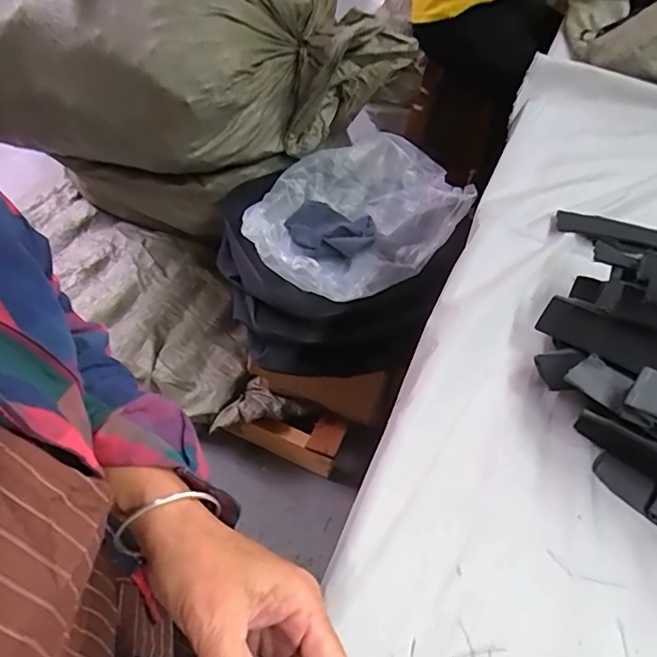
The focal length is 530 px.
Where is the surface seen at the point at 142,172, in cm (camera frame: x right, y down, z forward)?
(-44.3, -37.0, 124.8)

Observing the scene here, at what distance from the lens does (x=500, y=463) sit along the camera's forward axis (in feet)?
1.450

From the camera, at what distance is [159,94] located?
0.966 meters

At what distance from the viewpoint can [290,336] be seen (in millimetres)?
922

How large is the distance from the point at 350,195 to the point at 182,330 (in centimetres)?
57.8

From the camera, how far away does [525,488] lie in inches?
16.84

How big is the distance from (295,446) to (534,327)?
733 millimetres

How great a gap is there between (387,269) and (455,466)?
0.559 m

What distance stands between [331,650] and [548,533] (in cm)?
23.5

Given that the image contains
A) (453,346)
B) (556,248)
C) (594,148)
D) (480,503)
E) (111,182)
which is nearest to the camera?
(480,503)

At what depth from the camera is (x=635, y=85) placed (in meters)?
0.914

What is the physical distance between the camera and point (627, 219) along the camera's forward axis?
2.241ft

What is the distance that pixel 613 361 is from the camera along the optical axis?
0.479m

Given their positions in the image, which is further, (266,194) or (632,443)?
(266,194)

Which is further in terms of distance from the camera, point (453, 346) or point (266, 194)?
point (266, 194)

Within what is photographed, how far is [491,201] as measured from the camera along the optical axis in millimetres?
698

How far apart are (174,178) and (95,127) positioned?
0.186m

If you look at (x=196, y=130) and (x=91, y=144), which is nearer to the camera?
(x=196, y=130)

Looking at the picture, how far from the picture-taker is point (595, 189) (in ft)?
2.402

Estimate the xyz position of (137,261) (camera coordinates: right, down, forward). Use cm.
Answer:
(-54.1, -18.9, 148.7)

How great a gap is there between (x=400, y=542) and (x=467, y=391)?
6.19 inches

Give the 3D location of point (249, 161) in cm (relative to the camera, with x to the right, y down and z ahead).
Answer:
(-17.8, -37.6, 117.8)

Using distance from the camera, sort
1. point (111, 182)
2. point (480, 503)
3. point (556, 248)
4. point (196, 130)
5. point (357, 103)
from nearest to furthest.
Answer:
1. point (480, 503)
2. point (556, 248)
3. point (196, 130)
4. point (357, 103)
5. point (111, 182)
